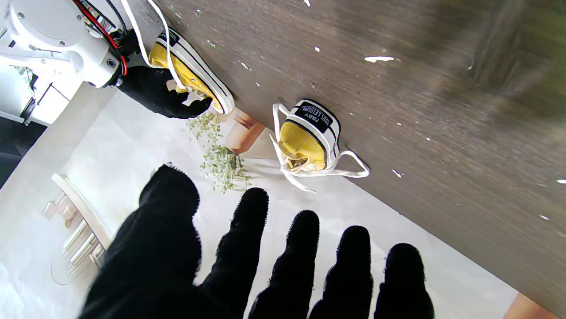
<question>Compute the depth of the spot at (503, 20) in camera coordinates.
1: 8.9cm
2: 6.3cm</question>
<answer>1: 8.9cm</answer>
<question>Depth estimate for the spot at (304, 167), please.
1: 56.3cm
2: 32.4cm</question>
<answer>2: 32.4cm</answer>
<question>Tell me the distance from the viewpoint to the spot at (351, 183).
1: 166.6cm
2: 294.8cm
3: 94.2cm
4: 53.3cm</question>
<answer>4: 53.3cm</answer>
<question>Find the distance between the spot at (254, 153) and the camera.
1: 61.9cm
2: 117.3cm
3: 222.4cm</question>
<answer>1: 61.9cm</answer>
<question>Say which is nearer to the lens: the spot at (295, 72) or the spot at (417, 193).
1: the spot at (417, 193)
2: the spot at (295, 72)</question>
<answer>2: the spot at (295, 72)</answer>
